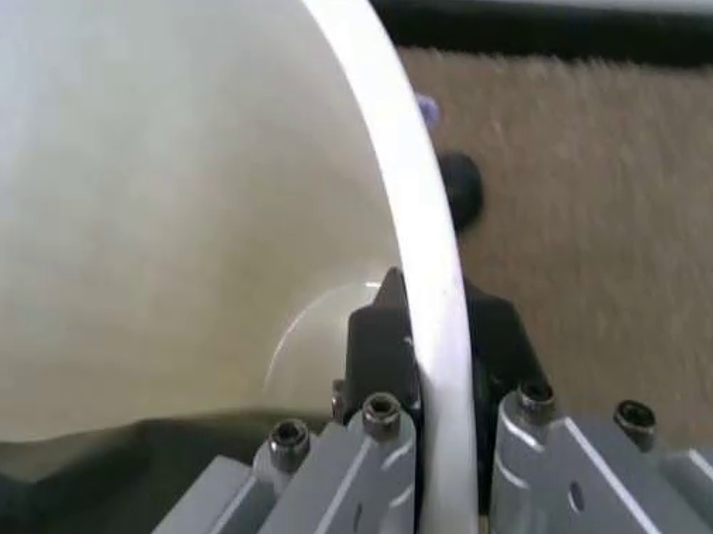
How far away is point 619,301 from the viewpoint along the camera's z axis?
0.380 metres

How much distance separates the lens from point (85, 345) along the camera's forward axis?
0.217 metres

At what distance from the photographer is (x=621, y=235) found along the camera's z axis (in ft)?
1.281

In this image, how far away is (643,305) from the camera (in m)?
0.375

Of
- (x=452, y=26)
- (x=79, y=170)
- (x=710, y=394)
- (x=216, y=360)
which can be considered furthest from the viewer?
(x=452, y=26)

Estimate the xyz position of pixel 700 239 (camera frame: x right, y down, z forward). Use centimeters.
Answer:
(29.0, -1.7, 37.5)

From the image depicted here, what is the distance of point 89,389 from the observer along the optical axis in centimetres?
21.8

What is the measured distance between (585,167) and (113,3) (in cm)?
37.9

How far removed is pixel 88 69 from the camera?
7.30 inches

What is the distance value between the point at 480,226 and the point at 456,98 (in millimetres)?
103

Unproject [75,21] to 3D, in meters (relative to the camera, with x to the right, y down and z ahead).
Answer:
(-0.104, -0.068, 0.174)

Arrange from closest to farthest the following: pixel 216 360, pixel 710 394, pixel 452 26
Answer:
pixel 216 360 < pixel 710 394 < pixel 452 26

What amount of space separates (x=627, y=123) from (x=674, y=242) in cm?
9.0

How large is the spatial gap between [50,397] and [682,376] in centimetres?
42.9

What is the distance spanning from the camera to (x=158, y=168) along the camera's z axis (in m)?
0.211

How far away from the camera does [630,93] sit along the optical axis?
0.413 metres

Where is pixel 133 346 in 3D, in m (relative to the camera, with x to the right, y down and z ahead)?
(-0.110, 0.030, 0.228)

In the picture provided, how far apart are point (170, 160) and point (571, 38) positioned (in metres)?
0.365

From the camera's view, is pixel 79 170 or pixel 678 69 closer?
pixel 79 170

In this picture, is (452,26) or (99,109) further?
(452,26)

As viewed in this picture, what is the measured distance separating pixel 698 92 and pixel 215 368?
1.435 feet

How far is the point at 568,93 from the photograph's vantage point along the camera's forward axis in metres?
0.426
